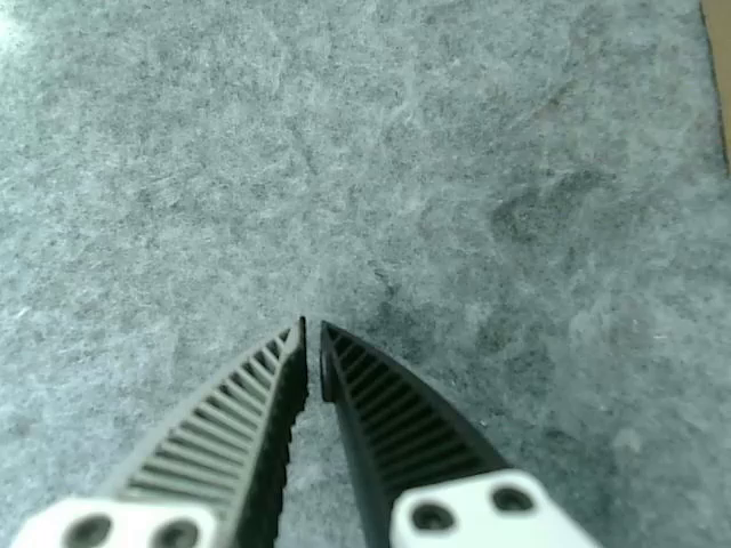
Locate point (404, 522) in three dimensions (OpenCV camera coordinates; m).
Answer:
(0.005, 0.034, 0.072)

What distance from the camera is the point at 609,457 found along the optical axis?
13.6cm

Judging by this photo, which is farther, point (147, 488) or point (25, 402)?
point (25, 402)

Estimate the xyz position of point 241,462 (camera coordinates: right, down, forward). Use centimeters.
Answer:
(-2.1, 3.1, 8.8)

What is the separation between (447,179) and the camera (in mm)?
153

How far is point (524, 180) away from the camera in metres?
0.15

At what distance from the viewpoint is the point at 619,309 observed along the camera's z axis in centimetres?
14.4

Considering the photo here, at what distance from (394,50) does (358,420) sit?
119mm

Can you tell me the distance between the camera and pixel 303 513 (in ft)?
0.45

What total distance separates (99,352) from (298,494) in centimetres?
6.8

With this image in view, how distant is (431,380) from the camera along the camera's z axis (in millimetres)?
141

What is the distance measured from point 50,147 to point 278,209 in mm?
73

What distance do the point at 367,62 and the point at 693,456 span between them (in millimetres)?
146

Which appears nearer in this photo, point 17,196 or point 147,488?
point 147,488

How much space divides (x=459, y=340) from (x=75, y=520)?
9.9 centimetres

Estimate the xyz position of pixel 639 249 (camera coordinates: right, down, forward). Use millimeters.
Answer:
(78, -9, 148)

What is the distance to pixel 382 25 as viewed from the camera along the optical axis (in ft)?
0.54

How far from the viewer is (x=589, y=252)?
148 mm

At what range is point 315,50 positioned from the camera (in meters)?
0.16

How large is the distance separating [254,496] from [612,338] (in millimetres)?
106
